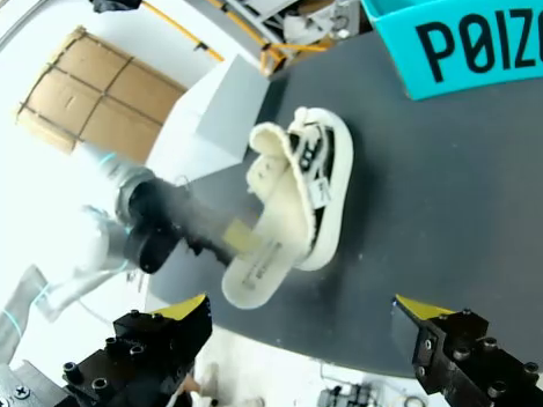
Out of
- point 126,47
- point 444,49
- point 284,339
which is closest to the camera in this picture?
point 444,49

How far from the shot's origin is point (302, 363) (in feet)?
3.22

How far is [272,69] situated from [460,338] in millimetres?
2513

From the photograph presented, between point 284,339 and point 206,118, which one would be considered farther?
point 206,118

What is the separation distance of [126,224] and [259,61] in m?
2.30

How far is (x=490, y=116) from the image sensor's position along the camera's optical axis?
0.708 feet

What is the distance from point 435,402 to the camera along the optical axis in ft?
1.60

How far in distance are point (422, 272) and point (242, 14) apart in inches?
100.49

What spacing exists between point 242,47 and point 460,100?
2.23 metres

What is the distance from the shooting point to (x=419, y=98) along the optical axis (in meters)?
0.30

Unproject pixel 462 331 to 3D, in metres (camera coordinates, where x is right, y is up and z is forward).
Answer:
(0.062, -0.042, 0.055)

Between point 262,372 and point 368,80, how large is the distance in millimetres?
1384

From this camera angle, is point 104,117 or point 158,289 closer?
point 158,289

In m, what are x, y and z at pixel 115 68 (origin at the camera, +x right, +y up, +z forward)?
(-1.112, 0.931, 1.254)

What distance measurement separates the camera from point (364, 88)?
1.311ft

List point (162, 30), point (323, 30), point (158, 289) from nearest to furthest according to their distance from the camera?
1. point (158, 289)
2. point (162, 30)
3. point (323, 30)

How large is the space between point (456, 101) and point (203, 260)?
0.57m

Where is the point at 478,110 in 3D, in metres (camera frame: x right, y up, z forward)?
(0.279, 0.137, 0.231)

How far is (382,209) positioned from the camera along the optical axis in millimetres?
290

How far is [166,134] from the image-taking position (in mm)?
774

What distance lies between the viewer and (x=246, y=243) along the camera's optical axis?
276 millimetres

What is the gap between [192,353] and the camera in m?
0.09

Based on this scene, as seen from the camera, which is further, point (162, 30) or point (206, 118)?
point (162, 30)
